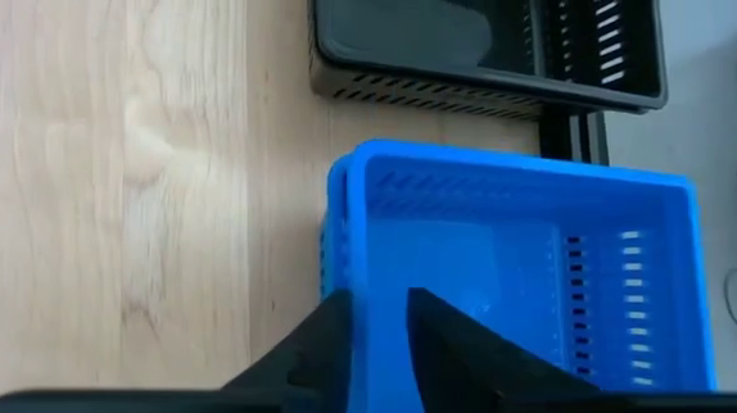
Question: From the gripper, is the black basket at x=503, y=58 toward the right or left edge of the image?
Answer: right

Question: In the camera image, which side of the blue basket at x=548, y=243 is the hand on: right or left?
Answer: left

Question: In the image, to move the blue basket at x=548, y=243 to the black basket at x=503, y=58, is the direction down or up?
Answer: up

